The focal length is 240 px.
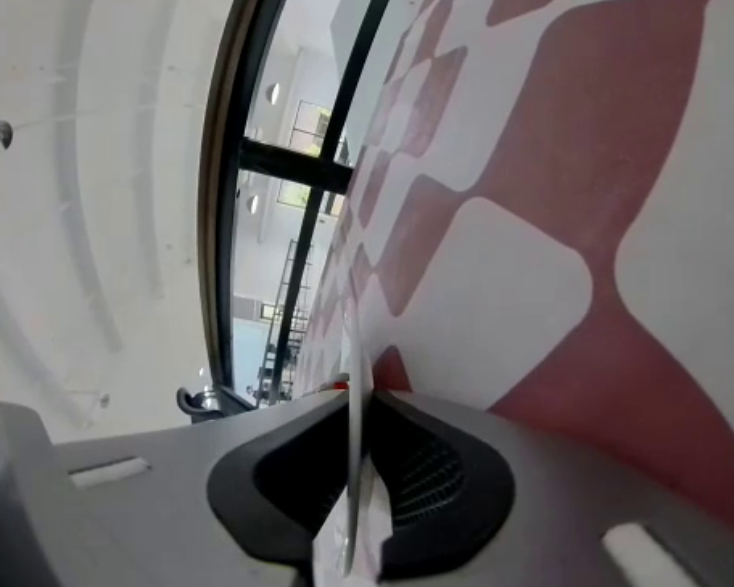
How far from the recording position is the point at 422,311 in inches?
4.82

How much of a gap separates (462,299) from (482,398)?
0.038 metres

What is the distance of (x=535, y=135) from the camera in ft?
0.207

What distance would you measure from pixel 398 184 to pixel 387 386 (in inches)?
5.79

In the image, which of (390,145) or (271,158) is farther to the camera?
(271,158)

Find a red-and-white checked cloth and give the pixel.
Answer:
(607, 155)

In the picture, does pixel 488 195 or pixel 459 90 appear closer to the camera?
pixel 488 195

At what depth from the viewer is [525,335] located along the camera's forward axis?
0.212 ft

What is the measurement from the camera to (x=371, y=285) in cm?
20.1

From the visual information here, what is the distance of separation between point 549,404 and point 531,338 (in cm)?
1.9

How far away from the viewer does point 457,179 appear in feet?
0.347

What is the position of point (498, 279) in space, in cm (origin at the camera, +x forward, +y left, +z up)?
(7.8, -4.5, 0.4)

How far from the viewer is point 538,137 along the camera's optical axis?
62 mm

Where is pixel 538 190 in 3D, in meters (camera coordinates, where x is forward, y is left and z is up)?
(0.064, -0.055, 0.032)

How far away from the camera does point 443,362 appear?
3.93 inches

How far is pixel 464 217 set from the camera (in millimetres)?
99

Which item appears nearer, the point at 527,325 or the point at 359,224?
the point at 527,325

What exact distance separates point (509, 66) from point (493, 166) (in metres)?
0.050
